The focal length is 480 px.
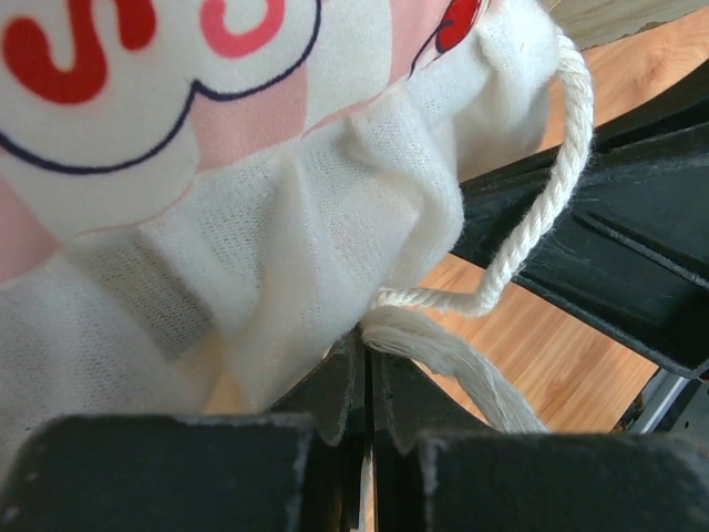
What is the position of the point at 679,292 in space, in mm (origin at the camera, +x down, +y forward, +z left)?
(6, 114, -80)

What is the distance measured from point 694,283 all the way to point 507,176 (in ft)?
0.172

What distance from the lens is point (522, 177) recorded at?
0.113 m

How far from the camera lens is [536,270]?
119mm

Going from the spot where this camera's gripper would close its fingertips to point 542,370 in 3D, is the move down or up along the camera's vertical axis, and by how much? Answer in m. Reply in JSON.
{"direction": "down", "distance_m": 0.049}

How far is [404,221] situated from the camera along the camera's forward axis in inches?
3.55

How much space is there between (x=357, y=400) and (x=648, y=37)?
36.4 cm

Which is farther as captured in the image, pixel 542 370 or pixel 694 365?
pixel 542 370

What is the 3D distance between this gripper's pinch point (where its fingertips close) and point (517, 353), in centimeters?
17.5

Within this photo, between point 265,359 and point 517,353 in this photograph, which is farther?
point 517,353

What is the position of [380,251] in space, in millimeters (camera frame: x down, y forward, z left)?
(-3, 89, -5)

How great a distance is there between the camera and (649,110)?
13.2 cm

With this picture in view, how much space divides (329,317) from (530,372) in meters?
0.250

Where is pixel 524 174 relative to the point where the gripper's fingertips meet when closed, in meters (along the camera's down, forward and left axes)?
(-0.041, -0.035, -0.036)

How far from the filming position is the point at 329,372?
0.095 meters

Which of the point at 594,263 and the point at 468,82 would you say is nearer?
the point at 468,82

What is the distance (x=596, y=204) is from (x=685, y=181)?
0.019 meters

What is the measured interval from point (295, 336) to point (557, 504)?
0.059 m

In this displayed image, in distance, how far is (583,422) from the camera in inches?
13.00

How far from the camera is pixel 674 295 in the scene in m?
0.115

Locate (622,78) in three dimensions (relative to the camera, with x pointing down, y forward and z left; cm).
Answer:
(-12.6, 31.3, -18.0)

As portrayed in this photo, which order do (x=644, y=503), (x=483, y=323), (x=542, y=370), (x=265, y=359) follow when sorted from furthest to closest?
(x=542, y=370)
(x=483, y=323)
(x=265, y=359)
(x=644, y=503)

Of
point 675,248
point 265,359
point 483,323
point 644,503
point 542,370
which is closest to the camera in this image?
point 644,503

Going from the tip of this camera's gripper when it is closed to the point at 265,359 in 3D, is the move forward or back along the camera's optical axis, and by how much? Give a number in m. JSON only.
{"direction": "back", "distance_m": 0.065}

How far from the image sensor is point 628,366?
1.149 ft

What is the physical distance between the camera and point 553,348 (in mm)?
307

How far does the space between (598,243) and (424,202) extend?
2.01 inches
